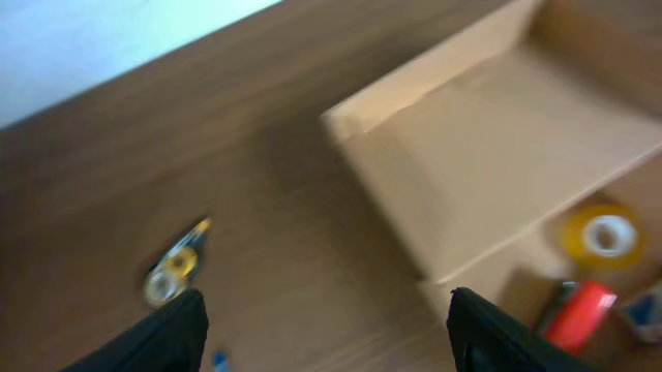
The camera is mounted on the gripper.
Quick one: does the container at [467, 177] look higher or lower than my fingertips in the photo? higher
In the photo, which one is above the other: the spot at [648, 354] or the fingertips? the fingertips
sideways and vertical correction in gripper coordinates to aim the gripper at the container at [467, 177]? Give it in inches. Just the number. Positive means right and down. +3.8, +1.1
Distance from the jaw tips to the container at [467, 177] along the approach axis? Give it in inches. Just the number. 5.8
